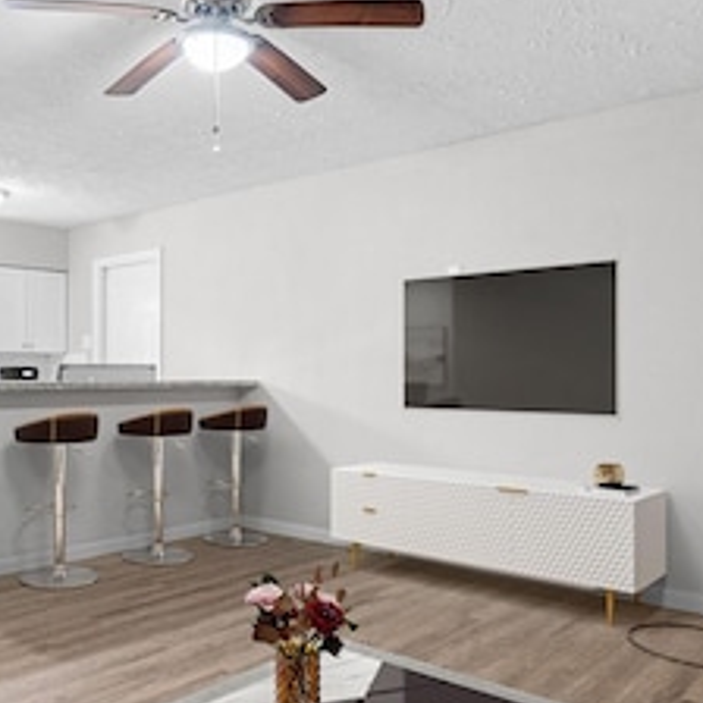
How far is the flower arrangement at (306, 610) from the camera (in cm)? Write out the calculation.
Edges: (244, 600), (356, 622)
Actual size ≈ 27.3 cm
Size in pixels = sqrt((356 - 244)^2 + (622 - 600)^2) = 114 px
Focal length ≈ 820 px
Distance = focal length * actual size / size in pixels = 820 * 27.3 / 114 = 196.4 cm
